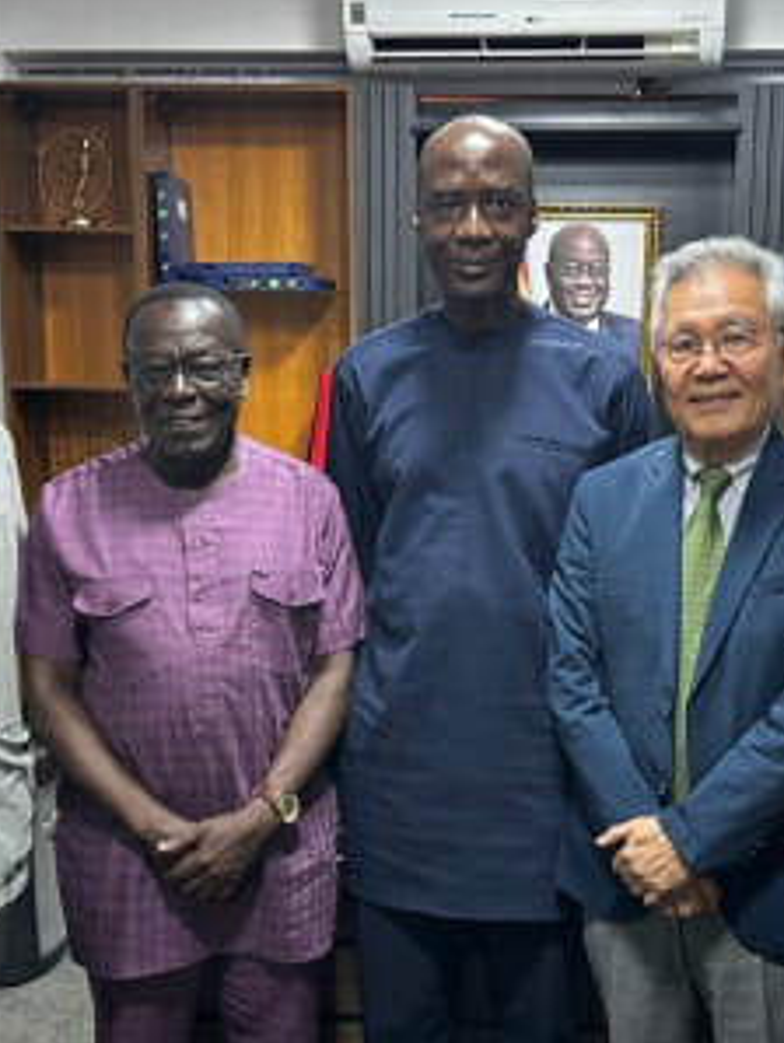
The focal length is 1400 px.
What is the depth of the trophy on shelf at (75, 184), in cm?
466.4
